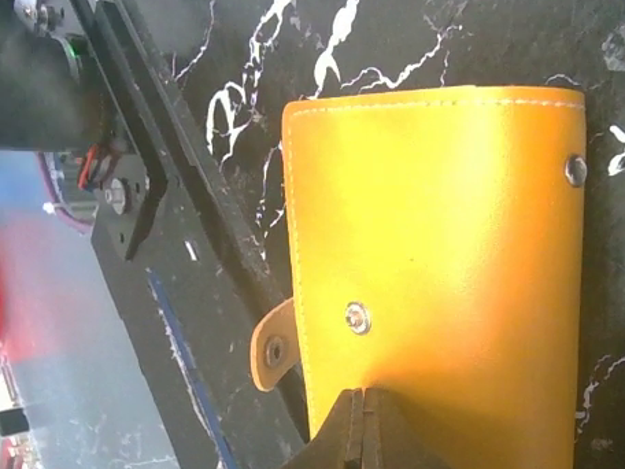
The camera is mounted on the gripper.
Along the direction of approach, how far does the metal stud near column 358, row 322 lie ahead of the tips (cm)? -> It's 1.3 centimetres.
